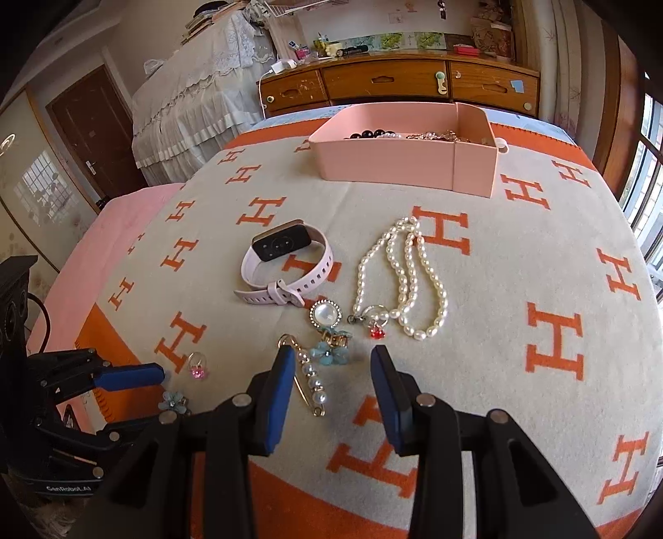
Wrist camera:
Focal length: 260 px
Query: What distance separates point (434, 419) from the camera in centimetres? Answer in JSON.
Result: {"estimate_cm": 6.7}
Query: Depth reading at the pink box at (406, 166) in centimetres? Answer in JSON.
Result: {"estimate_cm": 19.6}
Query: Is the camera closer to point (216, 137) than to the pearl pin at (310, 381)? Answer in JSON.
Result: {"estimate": false}
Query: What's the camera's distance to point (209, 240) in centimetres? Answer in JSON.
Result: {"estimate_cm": 24.3}
